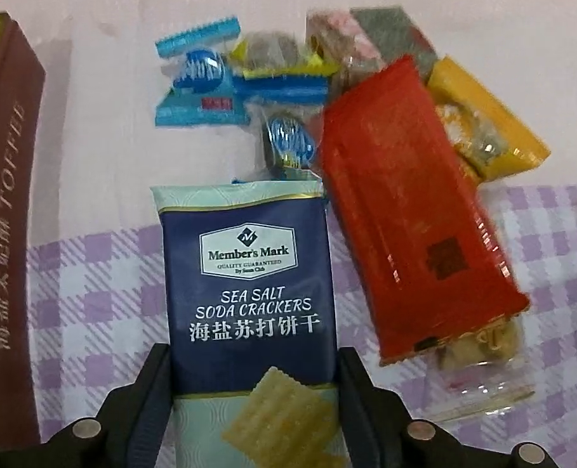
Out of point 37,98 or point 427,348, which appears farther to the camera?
point 37,98

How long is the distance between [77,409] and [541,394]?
20.6 centimetres

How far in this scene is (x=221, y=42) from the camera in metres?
0.170

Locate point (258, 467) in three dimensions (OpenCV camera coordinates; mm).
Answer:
(-7, 64, 93)

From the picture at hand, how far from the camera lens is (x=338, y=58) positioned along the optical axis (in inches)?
6.27

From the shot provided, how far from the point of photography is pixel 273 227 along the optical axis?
11.7 centimetres

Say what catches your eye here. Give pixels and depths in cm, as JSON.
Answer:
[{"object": "yellow packet", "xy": [486, 128], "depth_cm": 14.7}, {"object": "red packet", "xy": [410, 210], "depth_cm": 13.6}]

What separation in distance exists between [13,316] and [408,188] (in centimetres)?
16.5

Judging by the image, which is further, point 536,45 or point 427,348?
point 536,45

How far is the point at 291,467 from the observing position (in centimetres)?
9.3

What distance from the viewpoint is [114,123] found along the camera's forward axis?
0.176 metres

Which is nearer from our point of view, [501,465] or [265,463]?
[501,465]

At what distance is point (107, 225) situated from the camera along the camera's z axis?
0.516ft

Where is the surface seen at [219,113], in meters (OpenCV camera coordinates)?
(-0.031, -0.056, 0.171)

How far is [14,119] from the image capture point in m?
0.147

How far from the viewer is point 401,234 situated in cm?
13.7

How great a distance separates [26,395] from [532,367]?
0.224 meters

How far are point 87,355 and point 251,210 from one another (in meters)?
0.092
